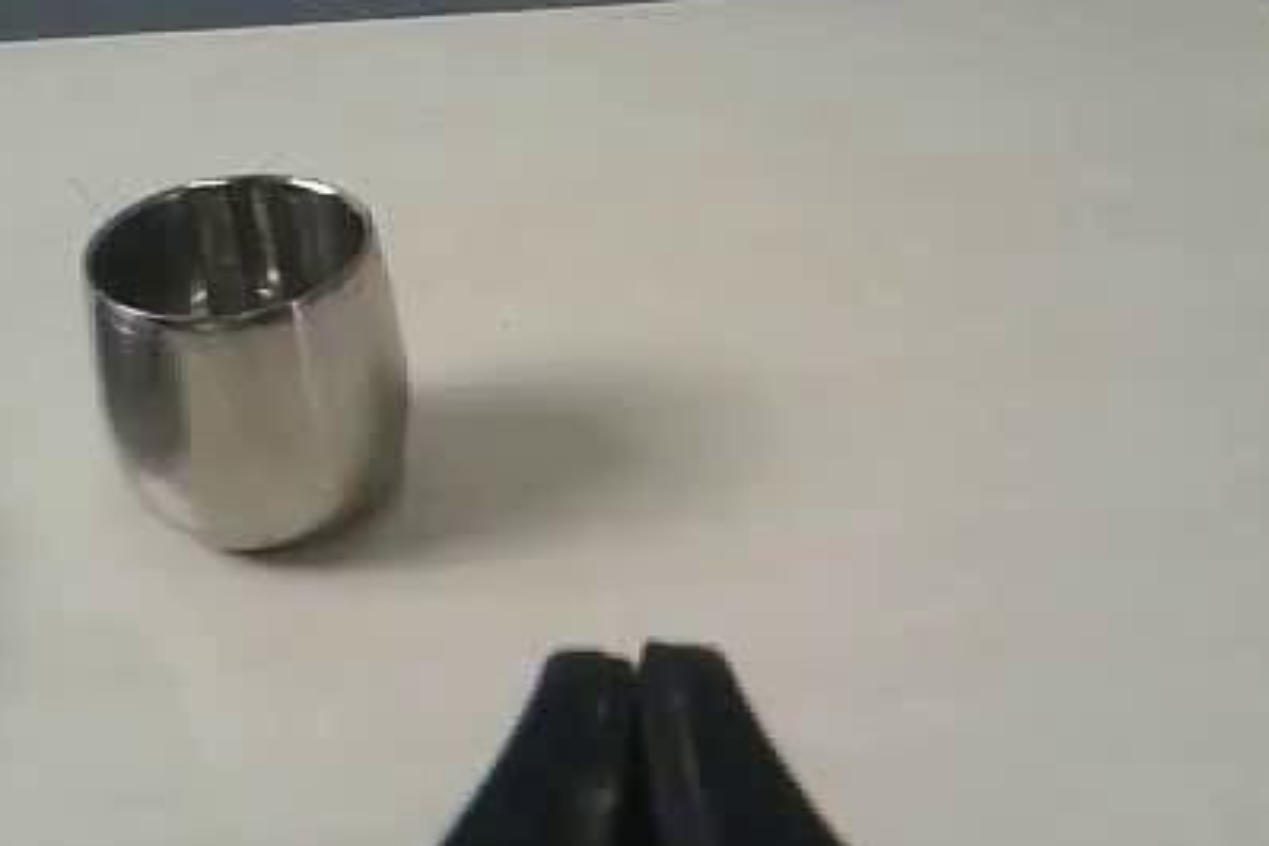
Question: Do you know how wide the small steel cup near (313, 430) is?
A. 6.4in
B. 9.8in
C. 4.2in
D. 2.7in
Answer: D

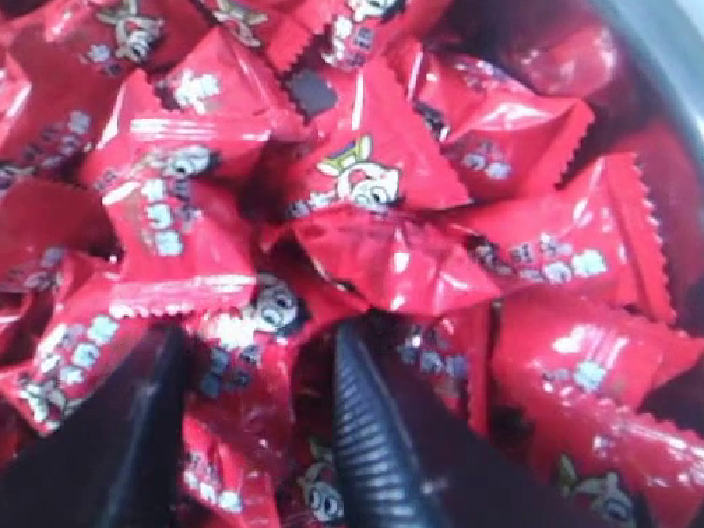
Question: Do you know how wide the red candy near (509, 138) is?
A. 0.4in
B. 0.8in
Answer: B

